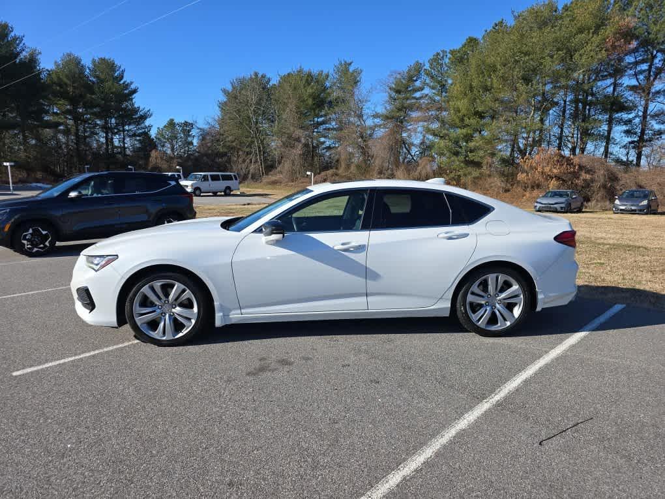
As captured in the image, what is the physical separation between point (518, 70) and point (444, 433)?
40.5m

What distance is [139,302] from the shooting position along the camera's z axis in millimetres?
4059

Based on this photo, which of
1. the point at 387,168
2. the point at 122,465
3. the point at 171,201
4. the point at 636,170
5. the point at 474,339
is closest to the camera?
the point at 122,465

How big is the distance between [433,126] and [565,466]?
154 feet

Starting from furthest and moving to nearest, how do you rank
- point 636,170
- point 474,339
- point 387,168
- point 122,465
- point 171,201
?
point 387,168 > point 636,170 > point 171,201 > point 474,339 > point 122,465

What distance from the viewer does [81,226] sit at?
29.1 ft

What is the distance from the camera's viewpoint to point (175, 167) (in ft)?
214

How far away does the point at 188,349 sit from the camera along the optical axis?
406 centimetres

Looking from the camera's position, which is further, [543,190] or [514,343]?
[543,190]

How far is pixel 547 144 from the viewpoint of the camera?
135 ft

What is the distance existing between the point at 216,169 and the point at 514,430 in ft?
237

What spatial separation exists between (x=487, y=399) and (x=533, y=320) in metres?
2.14

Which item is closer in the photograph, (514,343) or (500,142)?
(514,343)

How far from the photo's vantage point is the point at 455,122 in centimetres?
4347

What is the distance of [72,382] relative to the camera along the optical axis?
340cm

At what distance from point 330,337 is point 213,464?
81.3 inches

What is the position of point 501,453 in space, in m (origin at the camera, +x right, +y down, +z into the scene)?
(0.98, 1.18, 2.57)

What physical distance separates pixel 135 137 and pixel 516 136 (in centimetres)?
4909

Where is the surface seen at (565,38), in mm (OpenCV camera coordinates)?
(18297, -16531, 34875)

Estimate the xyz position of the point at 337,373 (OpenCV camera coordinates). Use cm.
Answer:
(4, 100, 360)

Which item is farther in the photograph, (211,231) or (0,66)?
(0,66)

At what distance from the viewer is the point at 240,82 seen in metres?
63.7

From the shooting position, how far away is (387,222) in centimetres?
431
